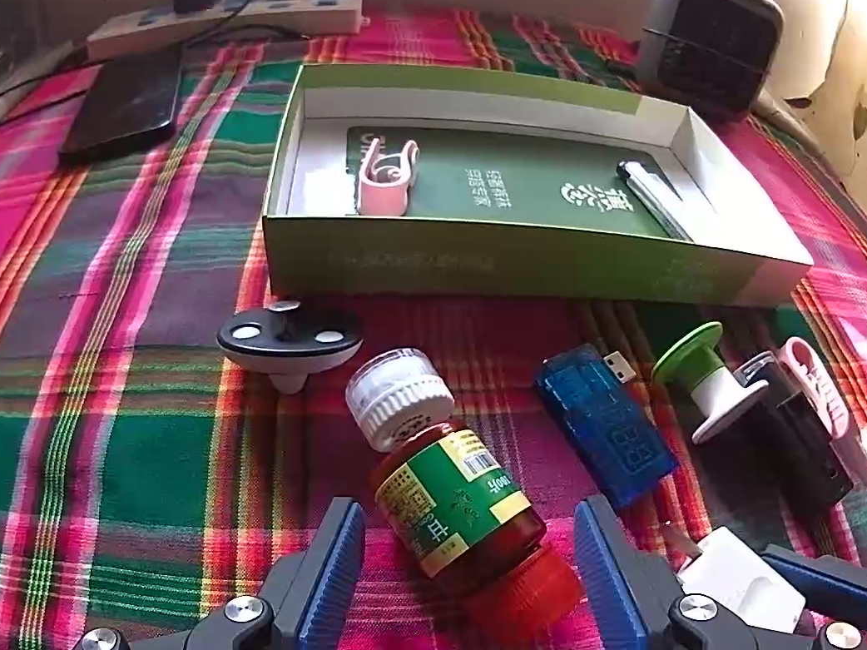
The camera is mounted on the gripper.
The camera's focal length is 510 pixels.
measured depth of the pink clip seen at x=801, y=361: 196 mm.
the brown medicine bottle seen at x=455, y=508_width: 30 mm.
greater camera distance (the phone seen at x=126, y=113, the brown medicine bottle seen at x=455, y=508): The phone.
